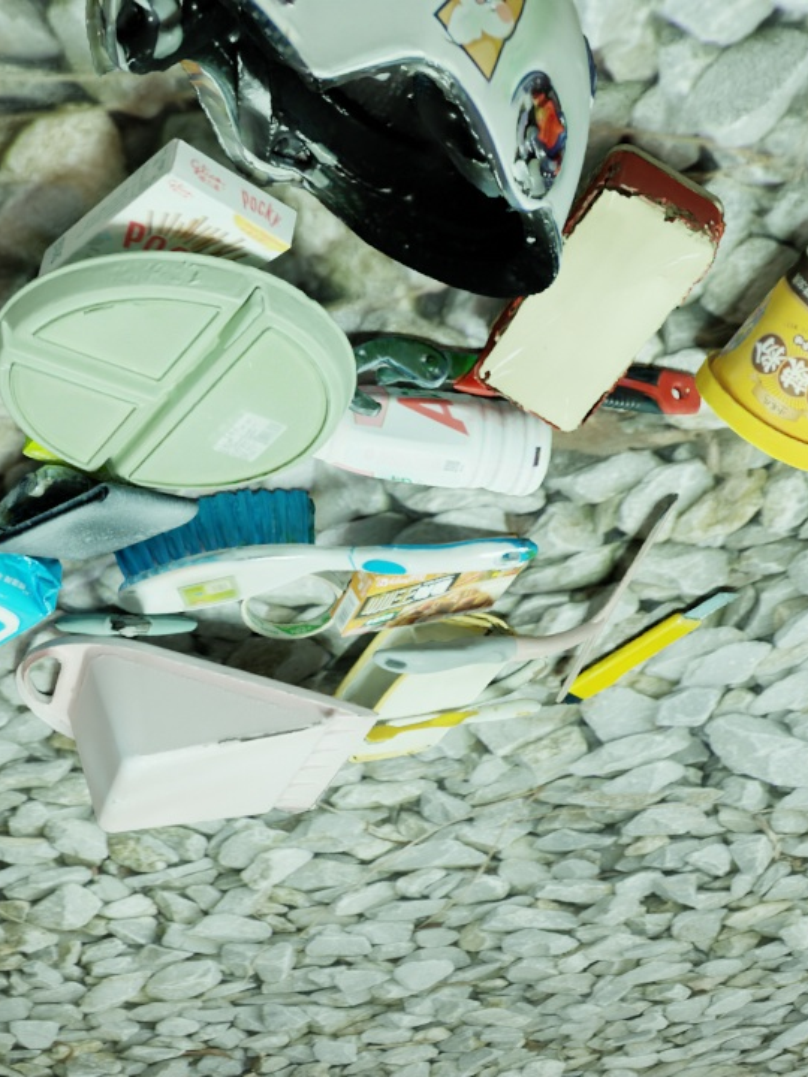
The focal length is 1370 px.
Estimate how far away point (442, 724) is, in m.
1.195
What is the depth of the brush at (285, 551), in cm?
100.9
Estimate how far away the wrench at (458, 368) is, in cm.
95.0
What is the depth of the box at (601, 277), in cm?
86.1
